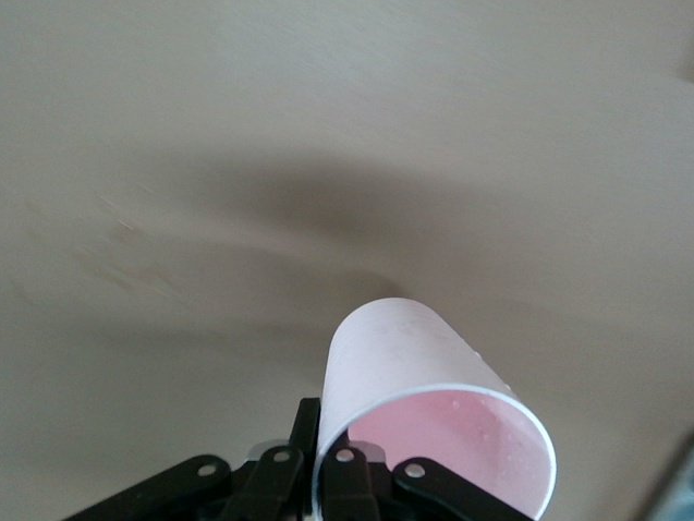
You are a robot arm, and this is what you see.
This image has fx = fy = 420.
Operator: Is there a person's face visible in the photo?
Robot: No, there is no face visible in the photo.
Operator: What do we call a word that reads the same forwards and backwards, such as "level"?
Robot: A word that reads the same in both directions is called a palindrome.
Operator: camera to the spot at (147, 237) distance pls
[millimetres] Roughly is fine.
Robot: 241
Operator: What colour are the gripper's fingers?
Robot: The gripper's fingers are black.
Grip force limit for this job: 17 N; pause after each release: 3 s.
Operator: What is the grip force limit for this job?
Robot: The grip force limit is 17 N.
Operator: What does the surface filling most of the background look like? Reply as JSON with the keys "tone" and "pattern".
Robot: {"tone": "pale greyish beige", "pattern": "mostly plain with soft shadows"}
